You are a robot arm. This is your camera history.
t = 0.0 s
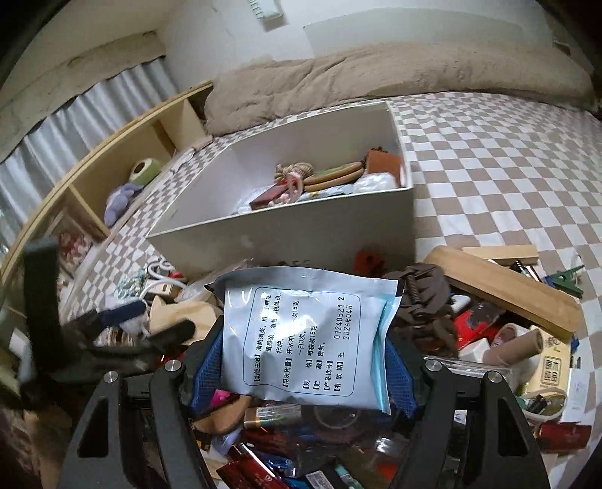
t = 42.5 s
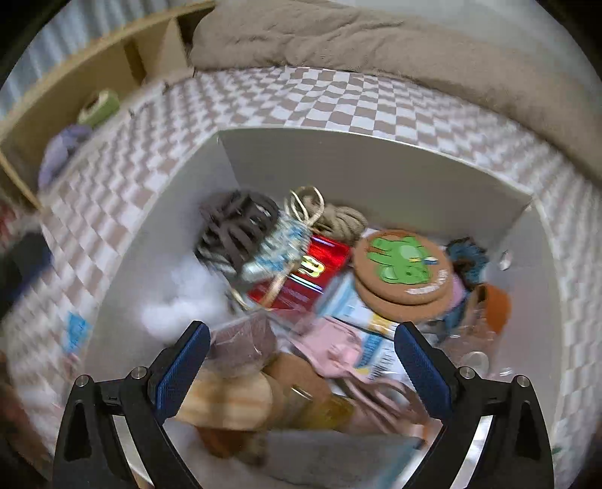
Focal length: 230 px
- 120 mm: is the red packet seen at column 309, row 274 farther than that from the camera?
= yep
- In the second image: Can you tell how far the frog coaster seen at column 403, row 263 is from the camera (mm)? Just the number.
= 194
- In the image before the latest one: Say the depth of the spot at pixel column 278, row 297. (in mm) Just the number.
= 98
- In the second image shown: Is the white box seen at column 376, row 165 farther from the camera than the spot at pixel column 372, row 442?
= yep
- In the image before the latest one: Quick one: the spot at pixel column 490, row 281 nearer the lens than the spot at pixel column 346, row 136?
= yep
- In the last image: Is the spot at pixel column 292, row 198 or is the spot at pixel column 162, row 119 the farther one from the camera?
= spot at pixel column 162, row 119
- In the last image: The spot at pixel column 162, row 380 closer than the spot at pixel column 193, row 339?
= yep
